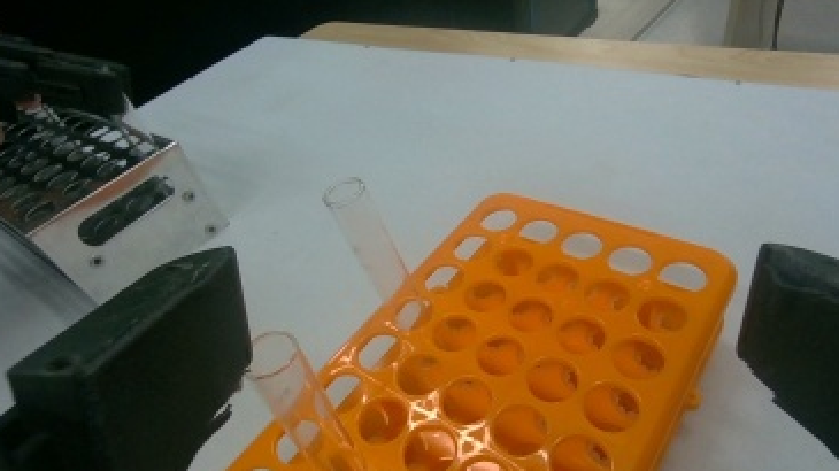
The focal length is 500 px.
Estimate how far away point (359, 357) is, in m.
0.211
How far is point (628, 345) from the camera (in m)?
0.186
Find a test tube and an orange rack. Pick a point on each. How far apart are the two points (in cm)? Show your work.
Test tube: pixel (348, 198), depth ≈ 16.8 cm
Orange rack: pixel (516, 375), depth ≈ 18.4 cm
Gap across the image ≈ 8.6 cm
Depth gap = 18.4 − 16.8 = 1.6 cm
Total distance = √(gap across the image² + depth gap²) = √(8.6² + 1.6²) = 8.7 cm
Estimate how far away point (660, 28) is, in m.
2.030
